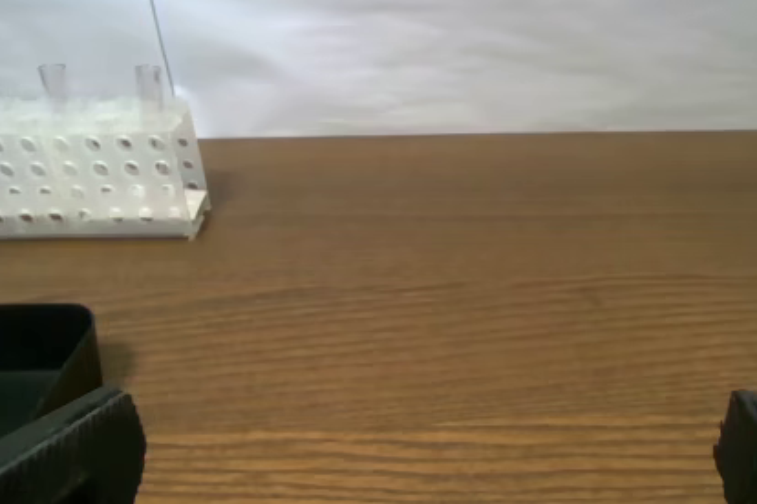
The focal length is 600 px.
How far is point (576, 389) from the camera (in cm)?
33.2
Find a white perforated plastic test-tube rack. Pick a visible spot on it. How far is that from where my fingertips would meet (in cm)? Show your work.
Where the fingertips would meet: pixel (430, 427), depth: about 9.9 cm
White perforated plastic test-tube rack: pixel (79, 170), depth: about 43.2 cm
Ahead = object depth - fingertip depth = 43.2 - 9.9 = 33.3 cm
Right of the fingertips: about -25.4 cm
Down from the fingertips: about -8.3 cm
Straight-line distance = sqrt(ahead^2 + right^2 + down^2) = sqrt(33.3^2 + (-25.4)^2 + (-8.3)^2) = 42.7 cm
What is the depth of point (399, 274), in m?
0.42
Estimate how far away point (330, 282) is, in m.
0.41
